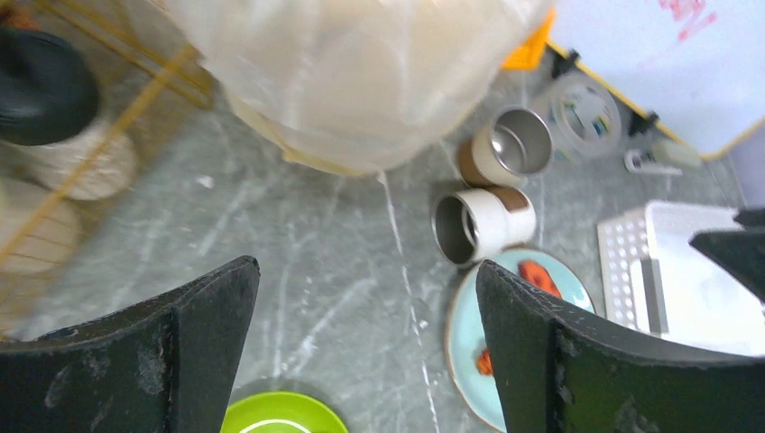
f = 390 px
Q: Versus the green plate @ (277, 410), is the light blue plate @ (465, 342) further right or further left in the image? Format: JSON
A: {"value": "right"}
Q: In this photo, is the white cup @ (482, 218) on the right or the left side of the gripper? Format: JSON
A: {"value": "right"}
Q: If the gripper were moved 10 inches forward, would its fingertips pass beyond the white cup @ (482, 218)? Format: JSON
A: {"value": true}
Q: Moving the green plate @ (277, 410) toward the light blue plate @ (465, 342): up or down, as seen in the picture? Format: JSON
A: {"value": "up"}
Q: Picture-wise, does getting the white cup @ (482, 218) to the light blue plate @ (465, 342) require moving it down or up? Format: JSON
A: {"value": "down"}
